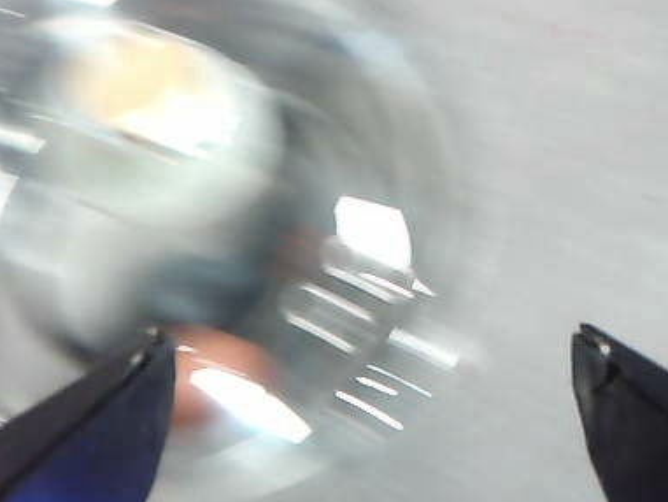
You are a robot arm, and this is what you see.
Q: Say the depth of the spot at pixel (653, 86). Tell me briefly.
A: Measured from the camera, the spot at pixel (653, 86) is 504 mm away.
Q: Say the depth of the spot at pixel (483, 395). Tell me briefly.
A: Measured from the camera, the spot at pixel (483, 395) is 426 mm away.
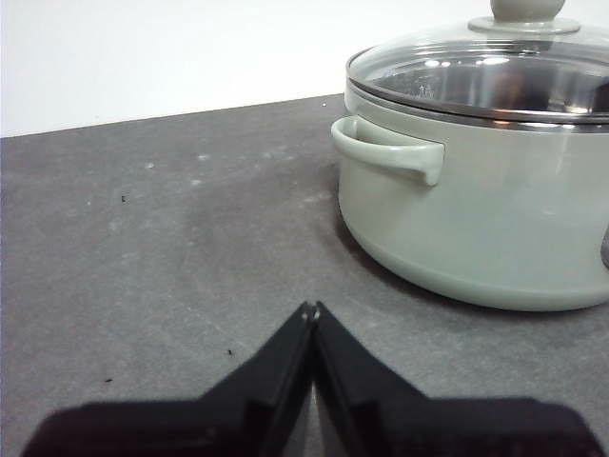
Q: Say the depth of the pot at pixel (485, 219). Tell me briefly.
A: Measured from the camera, the pot at pixel (485, 219) is 242 mm away.
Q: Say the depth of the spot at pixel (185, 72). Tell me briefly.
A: Measured from the camera, the spot at pixel (185, 72) is 690 mm away.
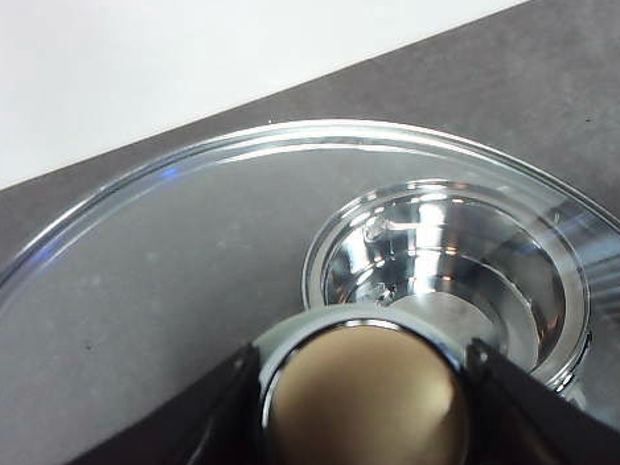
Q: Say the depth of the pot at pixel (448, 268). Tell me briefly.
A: Measured from the camera, the pot at pixel (448, 268) is 591 mm away.
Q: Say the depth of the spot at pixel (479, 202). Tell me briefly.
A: Measured from the camera, the spot at pixel (479, 202) is 535 mm away.
